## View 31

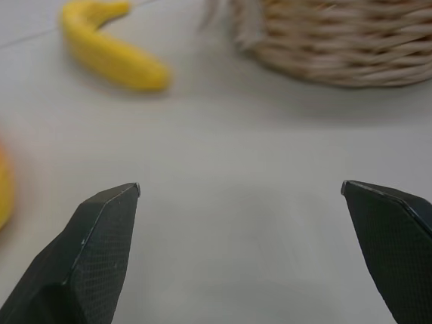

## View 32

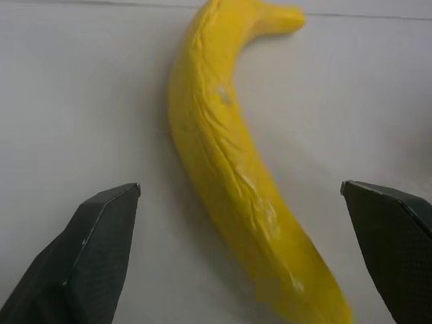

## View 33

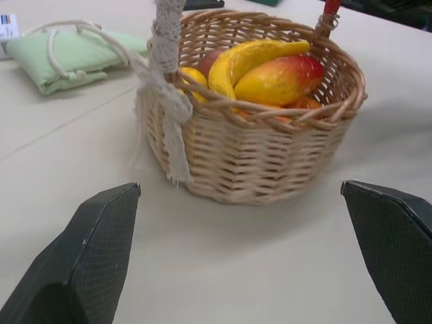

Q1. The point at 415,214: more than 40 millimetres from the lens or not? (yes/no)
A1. yes

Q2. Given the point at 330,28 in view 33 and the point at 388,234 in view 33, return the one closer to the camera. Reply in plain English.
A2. The closer one is the point at 388,234 in view 33.

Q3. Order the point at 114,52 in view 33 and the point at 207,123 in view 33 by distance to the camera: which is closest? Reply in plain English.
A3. Going with the point at 207,123 in view 33.

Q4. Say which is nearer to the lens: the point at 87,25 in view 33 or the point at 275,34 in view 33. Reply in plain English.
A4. the point at 275,34 in view 33

